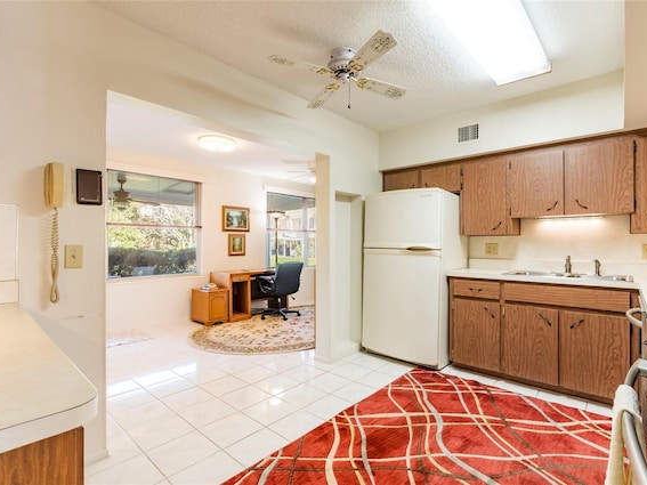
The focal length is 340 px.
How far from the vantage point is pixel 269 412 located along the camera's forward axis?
2403 mm

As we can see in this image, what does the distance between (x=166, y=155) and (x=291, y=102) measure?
2.70m

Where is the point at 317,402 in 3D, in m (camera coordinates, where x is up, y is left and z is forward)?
(-1.20, 0.04, 2.55)

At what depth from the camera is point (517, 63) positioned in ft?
7.79

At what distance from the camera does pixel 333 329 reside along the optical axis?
3.43 meters

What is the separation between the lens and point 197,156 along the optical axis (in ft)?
16.1

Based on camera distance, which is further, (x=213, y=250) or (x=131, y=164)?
(x=213, y=250)

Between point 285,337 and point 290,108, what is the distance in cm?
275

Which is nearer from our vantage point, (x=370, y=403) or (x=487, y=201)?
(x=370, y=403)

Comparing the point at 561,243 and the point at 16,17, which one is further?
the point at 561,243

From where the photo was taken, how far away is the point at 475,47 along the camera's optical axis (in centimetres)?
215

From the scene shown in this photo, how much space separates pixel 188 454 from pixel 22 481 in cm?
158

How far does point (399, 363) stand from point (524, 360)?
1115 mm

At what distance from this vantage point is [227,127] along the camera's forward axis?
2.53 metres

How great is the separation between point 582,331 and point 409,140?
7.84ft

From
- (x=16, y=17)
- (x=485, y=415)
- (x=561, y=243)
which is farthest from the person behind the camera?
(x=561, y=243)

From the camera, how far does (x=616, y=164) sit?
2566 mm

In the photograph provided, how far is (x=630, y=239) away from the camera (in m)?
2.72

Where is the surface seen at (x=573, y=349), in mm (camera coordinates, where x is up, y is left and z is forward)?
(-819, -1909, 2523)

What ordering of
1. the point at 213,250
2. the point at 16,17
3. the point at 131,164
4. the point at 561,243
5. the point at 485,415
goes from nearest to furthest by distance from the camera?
the point at 16,17, the point at 485,415, the point at 561,243, the point at 131,164, the point at 213,250

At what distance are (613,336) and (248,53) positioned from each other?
10.7 ft

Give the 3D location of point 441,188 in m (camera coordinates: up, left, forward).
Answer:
(0.54, -1.19, 3.37)

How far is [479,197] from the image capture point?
3.29 meters
